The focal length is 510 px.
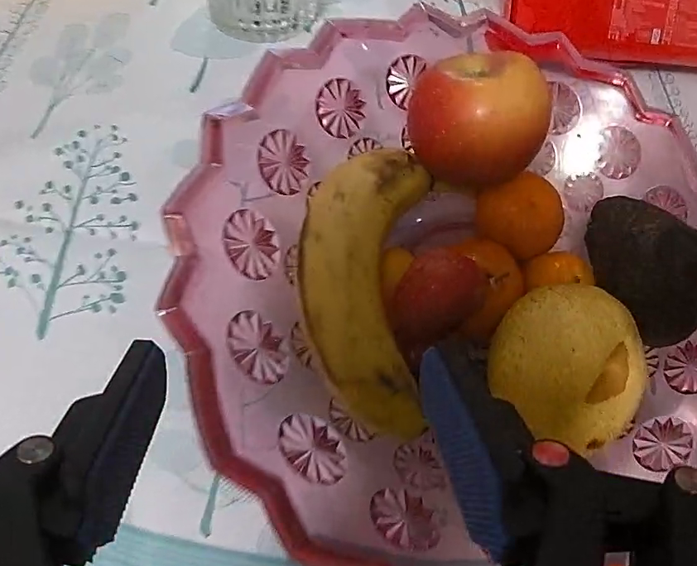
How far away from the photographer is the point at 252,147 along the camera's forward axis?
0.205 m

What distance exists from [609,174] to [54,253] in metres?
0.303

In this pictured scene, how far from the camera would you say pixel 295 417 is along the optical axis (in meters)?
0.178

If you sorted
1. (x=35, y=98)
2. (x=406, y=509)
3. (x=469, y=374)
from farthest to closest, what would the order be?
(x=35, y=98)
(x=406, y=509)
(x=469, y=374)

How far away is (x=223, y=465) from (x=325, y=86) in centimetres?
17.3

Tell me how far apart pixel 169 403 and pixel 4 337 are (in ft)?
0.308

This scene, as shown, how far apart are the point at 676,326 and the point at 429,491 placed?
0.128 m

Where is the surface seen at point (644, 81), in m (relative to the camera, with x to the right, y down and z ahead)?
(0.251, -0.155, 0.346)

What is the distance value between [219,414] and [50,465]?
0.083 meters

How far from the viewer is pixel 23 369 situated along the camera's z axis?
0.208 metres

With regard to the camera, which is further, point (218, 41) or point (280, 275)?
point (218, 41)

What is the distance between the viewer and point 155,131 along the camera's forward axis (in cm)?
26.9

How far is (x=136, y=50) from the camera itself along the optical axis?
0.959 ft

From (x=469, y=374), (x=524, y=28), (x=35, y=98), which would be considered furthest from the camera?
(x=524, y=28)

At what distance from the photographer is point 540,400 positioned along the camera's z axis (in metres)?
0.174

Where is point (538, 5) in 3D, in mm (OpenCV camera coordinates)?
(134, -180, 288)

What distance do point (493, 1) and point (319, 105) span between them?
236 mm

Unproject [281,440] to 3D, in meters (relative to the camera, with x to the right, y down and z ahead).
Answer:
(-0.022, 0.054, 0.165)

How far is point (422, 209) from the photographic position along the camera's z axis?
24.4 centimetres

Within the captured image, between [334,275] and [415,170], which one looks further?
[415,170]

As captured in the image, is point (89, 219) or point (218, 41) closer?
point (89, 219)

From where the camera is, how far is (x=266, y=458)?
154mm

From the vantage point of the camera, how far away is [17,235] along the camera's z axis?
0.763ft
